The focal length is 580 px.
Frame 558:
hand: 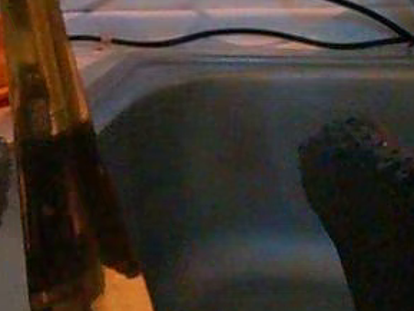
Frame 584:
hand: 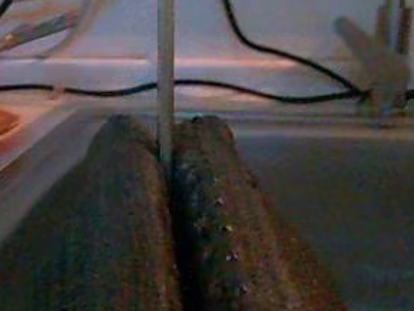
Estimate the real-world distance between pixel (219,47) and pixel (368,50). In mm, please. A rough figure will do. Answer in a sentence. I'd say 134 mm.
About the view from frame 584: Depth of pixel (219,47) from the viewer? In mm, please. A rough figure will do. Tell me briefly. Roughly 524 mm from the viewpoint.
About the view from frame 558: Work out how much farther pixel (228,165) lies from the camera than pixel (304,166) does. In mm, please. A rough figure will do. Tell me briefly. Roughly 356 mm farther from the camera.
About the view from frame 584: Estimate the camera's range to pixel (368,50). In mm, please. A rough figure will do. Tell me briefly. 450 mm from the camera.
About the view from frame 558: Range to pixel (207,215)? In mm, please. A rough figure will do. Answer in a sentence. It's 468 mm away.
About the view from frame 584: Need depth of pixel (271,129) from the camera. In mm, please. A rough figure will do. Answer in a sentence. Pixel (271,129) sits about 462 mm away.
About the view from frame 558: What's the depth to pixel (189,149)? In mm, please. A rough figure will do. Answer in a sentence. Pixel (189,149) sits about 445 mm away.
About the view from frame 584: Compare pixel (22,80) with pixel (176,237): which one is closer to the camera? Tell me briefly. pixel (176,237)
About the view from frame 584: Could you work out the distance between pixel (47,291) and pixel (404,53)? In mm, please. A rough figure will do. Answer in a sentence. My estimate is 461 mm.
